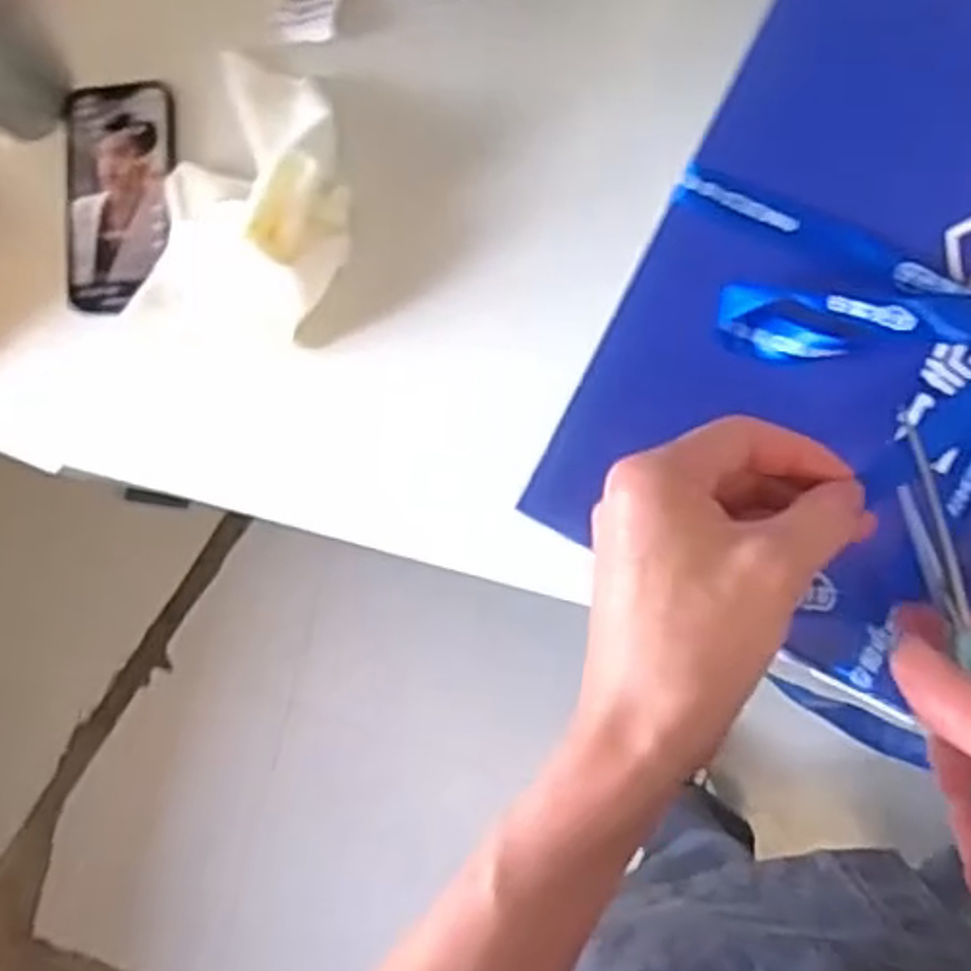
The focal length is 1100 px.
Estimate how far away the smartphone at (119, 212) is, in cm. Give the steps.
Edges: (118, 85), (118, 315)
Real size parallel to the image plane ≈ 14.9 cm
Size in pixels = 315 - 85 = 230 px
Depth = focal length · real size / size in pixels = 1100 · 14.9 / 230 = 71.3 cm
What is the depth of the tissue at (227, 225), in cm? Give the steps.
Edges: (298, 76), (219, 335)
Real size parallel to the image plane ≈ 16.5 cm
Size in pixels = √((298 - 219)² + (335 - 76)²) = 271 px
Depth = focal length · real size / size in pixels = 1100 · 16.5 / 271 = 67.0 cm
